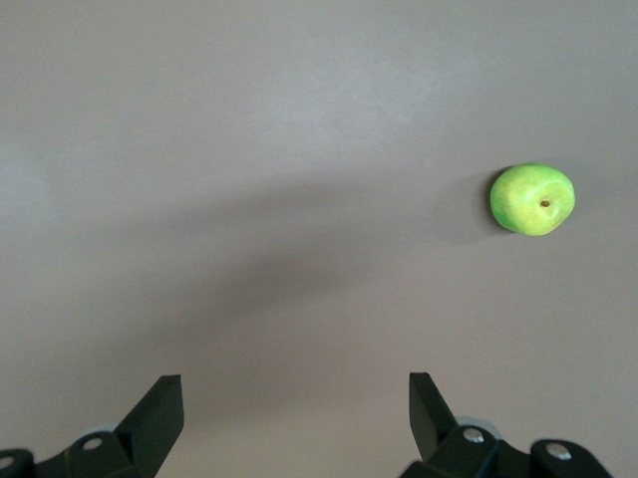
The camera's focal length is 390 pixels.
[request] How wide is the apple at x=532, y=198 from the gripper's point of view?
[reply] 8.4 centimeters
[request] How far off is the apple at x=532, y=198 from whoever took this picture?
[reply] 40.8 centimeters
